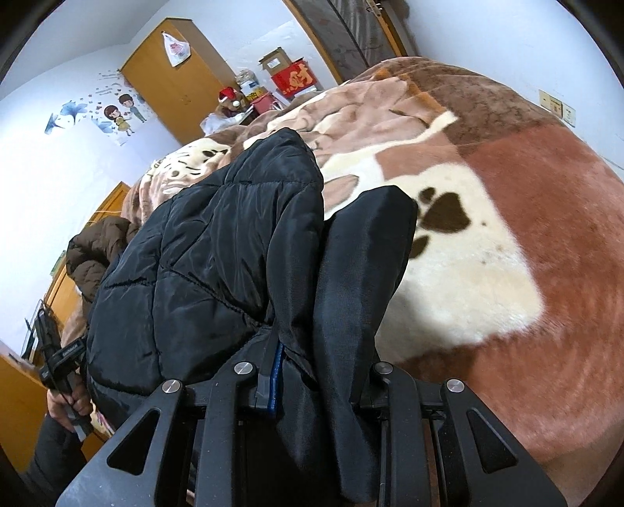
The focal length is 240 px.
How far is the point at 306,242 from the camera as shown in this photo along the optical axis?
0.368ft

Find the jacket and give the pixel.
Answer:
(218, 249)

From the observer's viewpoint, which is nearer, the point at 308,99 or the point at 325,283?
the point at 325,283

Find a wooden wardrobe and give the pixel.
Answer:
(176, 81)

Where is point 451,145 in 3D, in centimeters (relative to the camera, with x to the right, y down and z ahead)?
(23.6, -19.5, 31.9)

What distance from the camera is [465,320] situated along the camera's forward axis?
204 millimetres

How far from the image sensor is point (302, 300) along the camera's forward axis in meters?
0.100

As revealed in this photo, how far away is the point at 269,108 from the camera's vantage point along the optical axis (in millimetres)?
2071

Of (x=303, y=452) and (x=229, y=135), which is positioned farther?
(x=229, y=135)

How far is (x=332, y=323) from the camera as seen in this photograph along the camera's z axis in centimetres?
9.0

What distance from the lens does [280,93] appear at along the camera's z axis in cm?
213.3

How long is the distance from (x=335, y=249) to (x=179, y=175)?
0.864m

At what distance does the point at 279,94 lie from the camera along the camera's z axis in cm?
213.2

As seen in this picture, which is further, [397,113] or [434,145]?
[397,113]

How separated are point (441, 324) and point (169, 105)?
2.788 metres

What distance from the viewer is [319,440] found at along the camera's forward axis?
0.073 m

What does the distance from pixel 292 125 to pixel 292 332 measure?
2.449ft

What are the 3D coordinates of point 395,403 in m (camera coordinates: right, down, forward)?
(0.026, 0.044, 0.061)

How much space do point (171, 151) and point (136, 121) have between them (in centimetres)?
55.3
